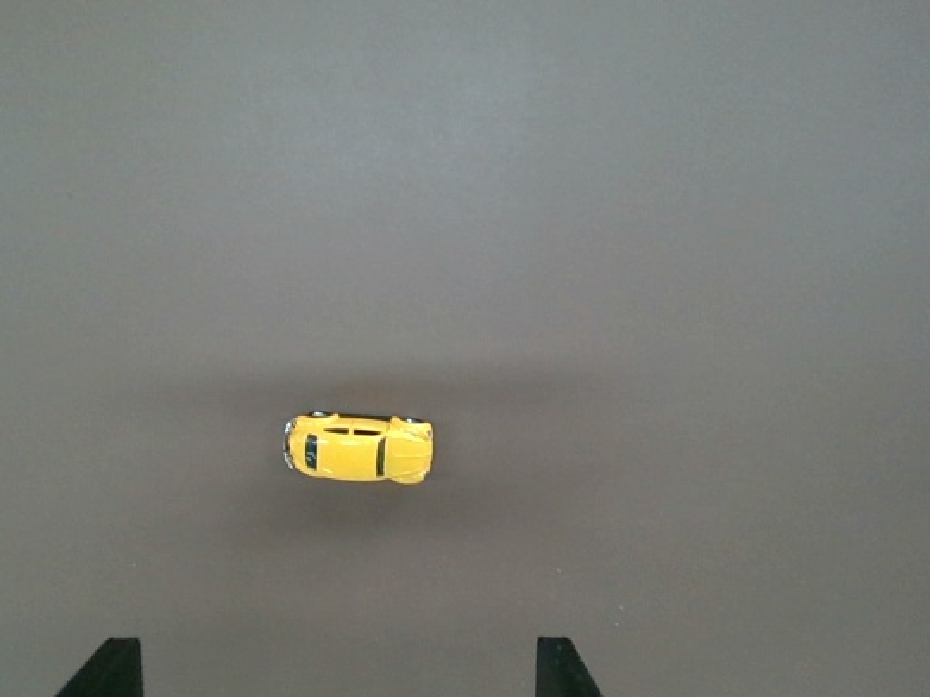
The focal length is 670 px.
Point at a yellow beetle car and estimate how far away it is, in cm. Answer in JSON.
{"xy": [337, 447], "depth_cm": 47.3}
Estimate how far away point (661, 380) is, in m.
0.492
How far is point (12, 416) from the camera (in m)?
0.510
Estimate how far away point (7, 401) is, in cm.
50.7
